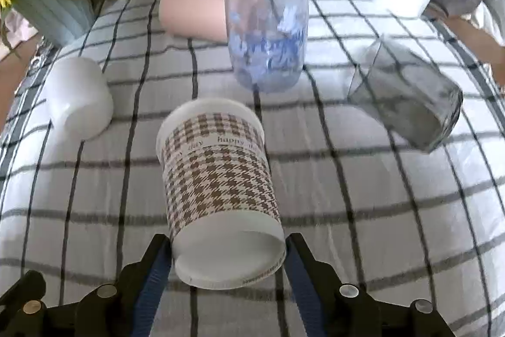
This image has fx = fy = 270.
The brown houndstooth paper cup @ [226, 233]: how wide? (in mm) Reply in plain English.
Around 50 mm, I'd say.
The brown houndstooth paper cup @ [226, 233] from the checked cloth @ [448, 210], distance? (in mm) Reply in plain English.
roughly 192 mm
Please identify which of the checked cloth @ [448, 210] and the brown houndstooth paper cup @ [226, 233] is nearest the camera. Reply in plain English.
The brown houndstooth paper cup is nearer.
